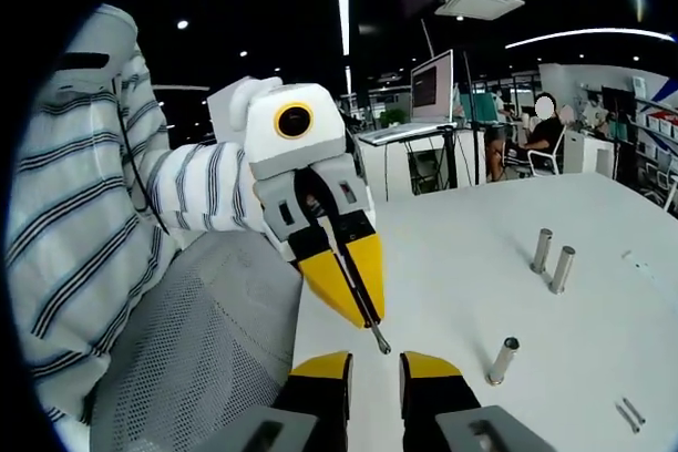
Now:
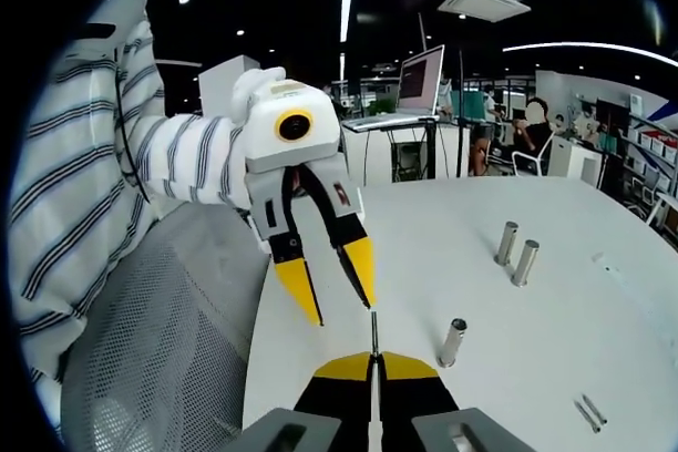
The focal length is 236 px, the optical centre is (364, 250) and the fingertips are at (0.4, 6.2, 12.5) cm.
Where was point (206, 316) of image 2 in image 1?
[240, 344]
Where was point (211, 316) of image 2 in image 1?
[245, 344]
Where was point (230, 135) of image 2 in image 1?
[237, 157]
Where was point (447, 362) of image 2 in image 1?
[496, 380]
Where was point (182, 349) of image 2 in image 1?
[217, 380]
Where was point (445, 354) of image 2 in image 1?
[494, 372]
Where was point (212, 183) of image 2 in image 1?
[224, 208]
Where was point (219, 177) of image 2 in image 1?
[232, 201]
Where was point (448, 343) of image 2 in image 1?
[498, 362]
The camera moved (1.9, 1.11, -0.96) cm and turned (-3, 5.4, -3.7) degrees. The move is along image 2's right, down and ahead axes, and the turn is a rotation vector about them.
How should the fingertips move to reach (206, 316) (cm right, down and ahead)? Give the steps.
In image 1: (240, 344)
Lens distortion: too large to triangulate
Estimated depth ≈ 24.2 cm
Right of the camera ≈ -20.1 cm
Down from the camera ≈ 8.4 cm
Offset = (right, down, depth) - fingertips = (-20.1, 8.4, 24.2) - (0.4, 6.2, 12.5) = (-20.5, 2.2, 11.7) cm
Would closing now pinch that exact spot? no
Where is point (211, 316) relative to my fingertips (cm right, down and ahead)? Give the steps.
In image 1: (245, 344)
Lens distortion: too large to triangulate
Estimated depth ≈ 24.8 cm
Right of the camera ≈ -19.7 cm
Down from the camera ≈ 8.5 cm
Offset = (right, down, depth) - fingertips = (-19.7, 8.5, 24.8) - (0.4, 6.2, 12.5) = (-20.1, 2.3, 12.3) cm
Would closing now pinch that exact spot? no
